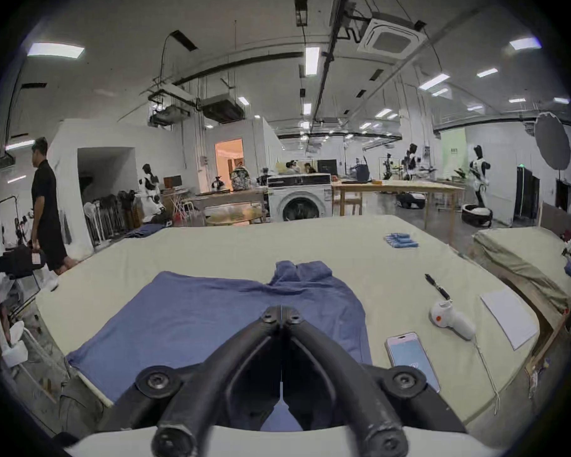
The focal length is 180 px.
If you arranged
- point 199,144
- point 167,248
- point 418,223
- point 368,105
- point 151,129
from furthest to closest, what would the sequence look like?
point 368,105 → point 199,144 → point 151,129 → point 418,223 → point 167,248

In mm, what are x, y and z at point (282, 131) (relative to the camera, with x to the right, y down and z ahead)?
(-107, -5177, 8643)

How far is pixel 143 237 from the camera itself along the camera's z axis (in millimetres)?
1007

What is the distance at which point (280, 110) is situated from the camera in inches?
320.28

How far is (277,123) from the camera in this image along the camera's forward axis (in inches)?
334.94

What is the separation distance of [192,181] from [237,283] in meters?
6.522

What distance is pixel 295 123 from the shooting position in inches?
331.79

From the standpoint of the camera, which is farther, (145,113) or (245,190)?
(145,113)

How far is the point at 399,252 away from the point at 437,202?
5020 millimetres

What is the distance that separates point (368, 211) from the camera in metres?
4.029

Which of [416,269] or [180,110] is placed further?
[180,110]

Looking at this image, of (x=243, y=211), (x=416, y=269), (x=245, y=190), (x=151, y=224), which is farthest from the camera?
(x=243, y=211)

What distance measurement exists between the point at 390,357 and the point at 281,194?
60.19 inches

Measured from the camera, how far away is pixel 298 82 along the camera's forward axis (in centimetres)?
647.9

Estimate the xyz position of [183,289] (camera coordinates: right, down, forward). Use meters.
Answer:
(-0.329, 0.196, 0.493)

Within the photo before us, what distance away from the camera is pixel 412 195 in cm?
355.5

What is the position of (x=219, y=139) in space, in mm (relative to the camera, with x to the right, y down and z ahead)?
(-2540, -3461, 6082)

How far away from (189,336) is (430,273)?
2.339ft

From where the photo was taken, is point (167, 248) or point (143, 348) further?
point (167, 248)

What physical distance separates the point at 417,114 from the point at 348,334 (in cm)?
765.7

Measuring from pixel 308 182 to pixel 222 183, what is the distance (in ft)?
9.592

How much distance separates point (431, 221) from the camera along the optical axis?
2655mm

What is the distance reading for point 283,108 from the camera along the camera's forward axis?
8.074 metres
